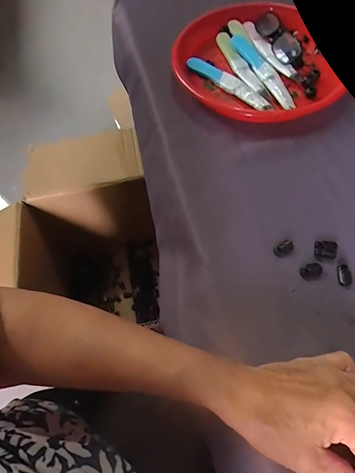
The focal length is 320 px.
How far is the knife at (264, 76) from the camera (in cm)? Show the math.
Opposite edges: (234, 34), (294, 108)
True size across the line of sight ≈ 13.8 cm
Size in pixels = √((294 - 234)² + (108 - 34)²) = 95 px
Distance from the camera = focal length · true size / size in pixels = 320 · 13.8 / 95 = 46.5 cm
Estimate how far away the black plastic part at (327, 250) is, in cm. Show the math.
Opposite edges: (313, 250), (337, 250)
True size across the line of sight ≈ 2.4 cm
Size in pixels = 337 - 313 = 24 px
Distance from the camera = focal length · true size / size in pixels = 320 · 2.4 / 24 = 32.0 cm
